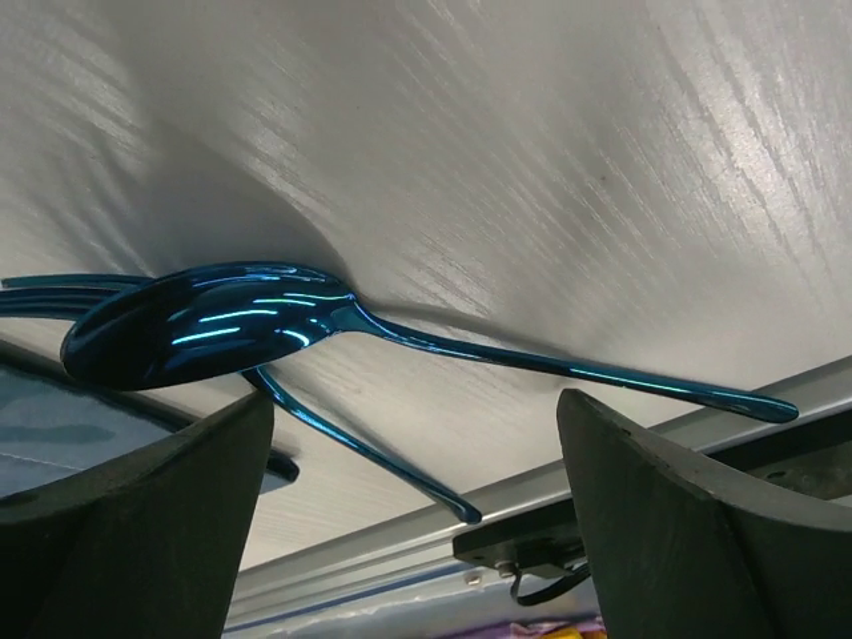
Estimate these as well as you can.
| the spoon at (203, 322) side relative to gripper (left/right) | Left |
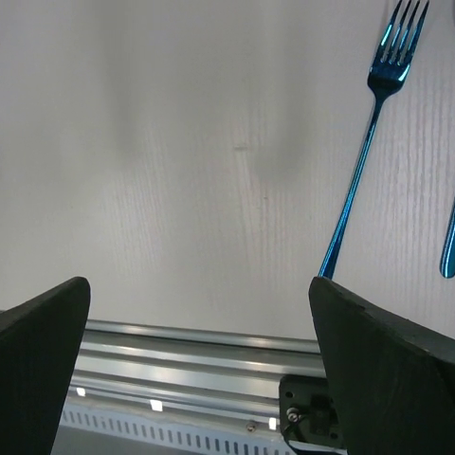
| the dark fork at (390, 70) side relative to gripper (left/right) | Right |
